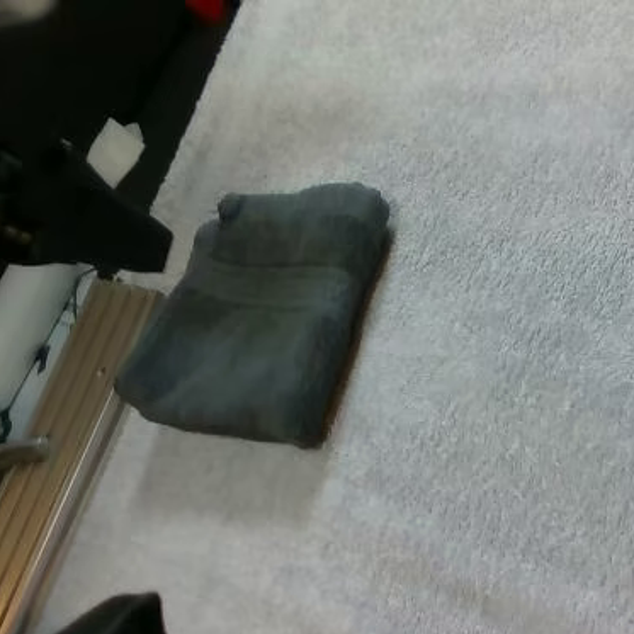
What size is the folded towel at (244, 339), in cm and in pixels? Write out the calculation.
Actual size ~ 14.8 cm
Edges: (212, 434), (294, 193)
Size in the image = sqrt((294 - 212)**2 + (434 - 193)**2) = 255 px
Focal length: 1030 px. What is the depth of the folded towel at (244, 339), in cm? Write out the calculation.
Depth = focal length * actual size / size in the image = 1030 * 14.8 / 255 = 59.8 cm
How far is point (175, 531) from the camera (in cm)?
59.6
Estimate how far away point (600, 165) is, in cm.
51.0
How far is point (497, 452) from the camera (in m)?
0.485
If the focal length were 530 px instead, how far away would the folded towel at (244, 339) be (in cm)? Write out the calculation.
Depth = focal length * actual size / size in the image = 530 * 14.8 / 255 = 30.8 cm
